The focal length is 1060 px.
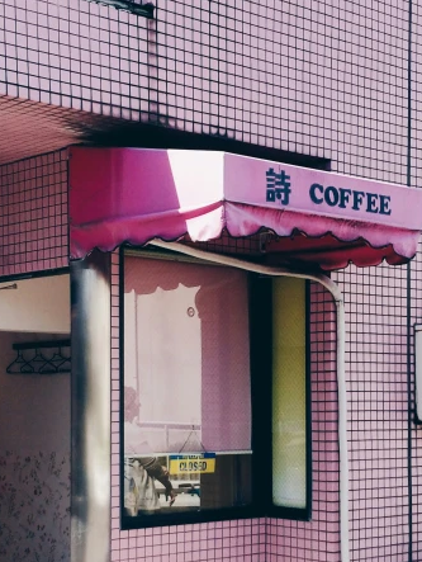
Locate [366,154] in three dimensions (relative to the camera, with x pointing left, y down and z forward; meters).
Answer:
(-1.09, -0.88, 7.47)

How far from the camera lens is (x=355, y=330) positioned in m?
7.25

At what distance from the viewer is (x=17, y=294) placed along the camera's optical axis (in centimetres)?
796

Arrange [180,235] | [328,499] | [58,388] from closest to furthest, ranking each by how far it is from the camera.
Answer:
[180,235]
[328,499]
[58,388]

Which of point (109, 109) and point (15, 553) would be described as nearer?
point (109, 109)

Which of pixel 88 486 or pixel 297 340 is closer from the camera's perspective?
pixel 88 486

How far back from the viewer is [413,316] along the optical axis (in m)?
7.63

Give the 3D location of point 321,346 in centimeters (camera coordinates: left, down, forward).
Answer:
(-75, 45, 721)

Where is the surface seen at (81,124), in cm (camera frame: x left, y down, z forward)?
(75, -90, 621)

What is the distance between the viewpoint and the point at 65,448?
8973 millimetres

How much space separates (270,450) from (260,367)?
23.8 inches

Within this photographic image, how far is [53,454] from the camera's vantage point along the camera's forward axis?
9.09m

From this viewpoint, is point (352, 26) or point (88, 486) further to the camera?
point (352, 26)

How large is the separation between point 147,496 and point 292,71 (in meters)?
2.93

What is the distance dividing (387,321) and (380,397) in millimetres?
541

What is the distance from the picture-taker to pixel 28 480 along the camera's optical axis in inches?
368

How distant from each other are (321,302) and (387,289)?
557 millimetres

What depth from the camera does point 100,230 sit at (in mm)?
6225

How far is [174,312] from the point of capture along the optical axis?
713cm

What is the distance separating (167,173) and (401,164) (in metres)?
2.38

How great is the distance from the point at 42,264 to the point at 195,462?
1.67 m

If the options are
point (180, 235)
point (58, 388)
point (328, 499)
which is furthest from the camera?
point (58, 388)

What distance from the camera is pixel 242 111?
6.79 metres
